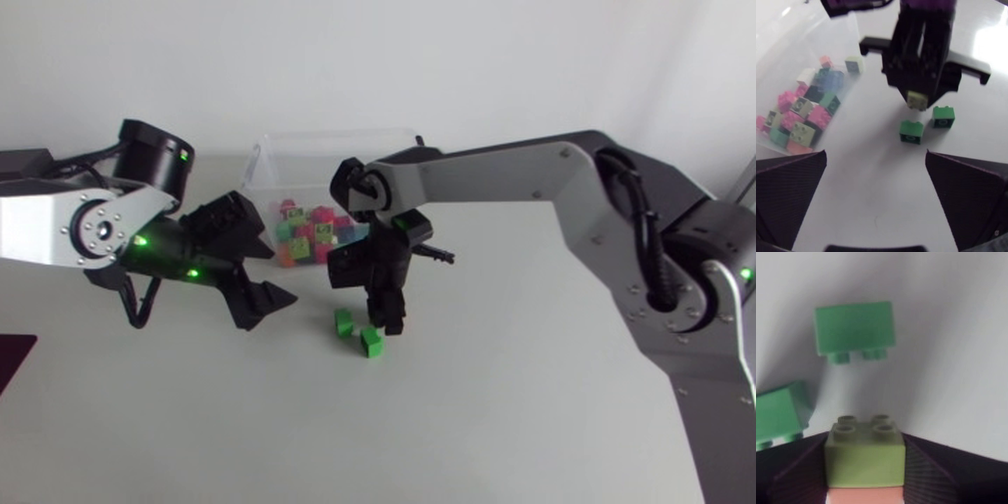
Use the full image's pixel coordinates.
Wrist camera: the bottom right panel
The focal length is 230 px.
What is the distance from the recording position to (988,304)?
13.0cm

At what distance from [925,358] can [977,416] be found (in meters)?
0.05

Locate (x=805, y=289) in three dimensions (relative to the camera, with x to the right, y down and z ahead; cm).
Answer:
(-4.0, -4.8, 11.4)

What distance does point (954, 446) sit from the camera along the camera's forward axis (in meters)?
0.14

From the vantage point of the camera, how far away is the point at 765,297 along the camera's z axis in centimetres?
11.0

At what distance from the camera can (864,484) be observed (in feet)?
0.27

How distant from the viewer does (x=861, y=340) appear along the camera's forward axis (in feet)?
0.29

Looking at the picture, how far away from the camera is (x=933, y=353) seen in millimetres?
127

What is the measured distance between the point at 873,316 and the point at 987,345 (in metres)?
0.08

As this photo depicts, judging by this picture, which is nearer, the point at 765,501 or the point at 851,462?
the point at 765,501

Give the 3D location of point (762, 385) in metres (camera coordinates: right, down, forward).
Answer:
(-0.065, 0.004, 0.115)

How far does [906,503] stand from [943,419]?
0.203 ft

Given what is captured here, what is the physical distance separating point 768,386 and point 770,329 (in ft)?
0.10

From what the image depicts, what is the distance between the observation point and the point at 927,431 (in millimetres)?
131

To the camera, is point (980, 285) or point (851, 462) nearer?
point (851, 462)

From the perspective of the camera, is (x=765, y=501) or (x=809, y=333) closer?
(x=765, y=501)

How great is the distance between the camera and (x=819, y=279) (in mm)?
114
